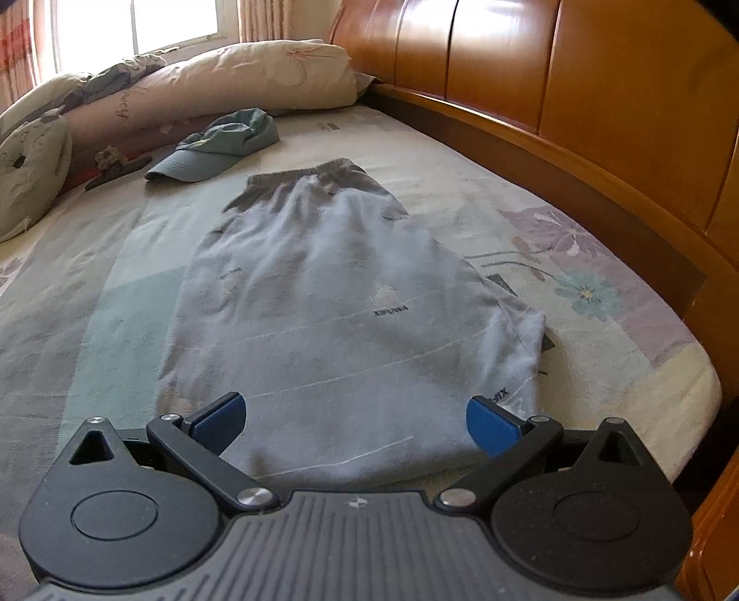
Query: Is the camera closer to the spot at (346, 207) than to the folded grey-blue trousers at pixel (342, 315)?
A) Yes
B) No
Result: B)
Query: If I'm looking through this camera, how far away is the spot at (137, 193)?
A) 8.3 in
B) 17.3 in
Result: B)
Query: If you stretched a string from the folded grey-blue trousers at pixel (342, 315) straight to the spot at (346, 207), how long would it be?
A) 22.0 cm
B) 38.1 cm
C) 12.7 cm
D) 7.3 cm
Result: C)
